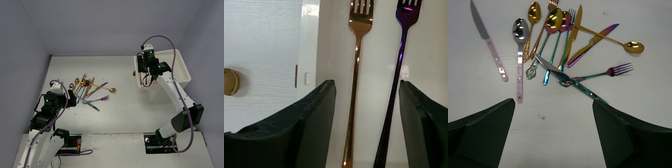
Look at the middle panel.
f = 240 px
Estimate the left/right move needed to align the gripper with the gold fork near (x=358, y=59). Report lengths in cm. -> Measured left/right from the fingertips, the gold fork near (x=358, y=59) sits 0.8 cm to the left.
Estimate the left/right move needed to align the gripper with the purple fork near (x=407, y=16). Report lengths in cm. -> Measured left/right from the fingertips, the purple fork near (x=407, y=16) sits 4.1 cm to the right.
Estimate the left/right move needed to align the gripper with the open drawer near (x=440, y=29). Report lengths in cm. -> Measured left/right from the fingertips, the open drawer near (x=440, y=29) sits 7.4 cm to the right.
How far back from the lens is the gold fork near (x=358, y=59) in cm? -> Relative to the camera, the gold fork near (x=358, y=59) sits at a depth of 23.5 cm.
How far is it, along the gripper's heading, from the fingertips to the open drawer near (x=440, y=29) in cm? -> Along where the gripper points, the separation between its tips and the open drawer near (x=440, y=29) is 9.2 cm.
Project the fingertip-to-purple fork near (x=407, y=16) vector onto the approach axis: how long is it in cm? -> The axial distance from the jaws to the purple fork near (x=407, y=16) is 10.1 cm.
